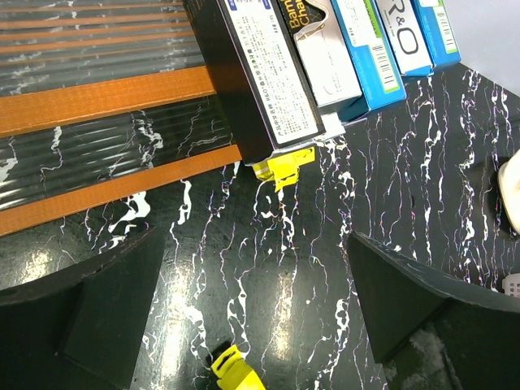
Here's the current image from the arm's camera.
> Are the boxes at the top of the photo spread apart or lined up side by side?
Lined up side by side
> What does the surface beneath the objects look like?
It is a shiny black surface with white marble-like veins.
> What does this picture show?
A gripper with dark fingers hovers over a black marble-patterned surface holding a row of boxes, yellow plastic pieces and a ridged dark panel with orange-brown strips.
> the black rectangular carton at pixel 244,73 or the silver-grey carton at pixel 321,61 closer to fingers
black rectangular carton
